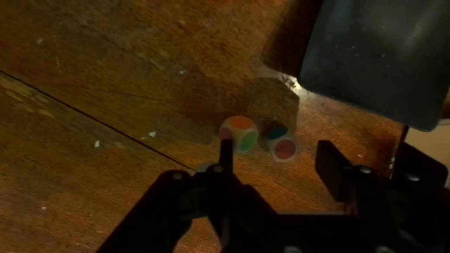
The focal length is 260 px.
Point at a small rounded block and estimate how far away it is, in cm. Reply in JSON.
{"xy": [238, 130], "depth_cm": 16.7}
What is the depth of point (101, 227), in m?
0.211
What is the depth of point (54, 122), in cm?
17.5
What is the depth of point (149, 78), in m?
0.170
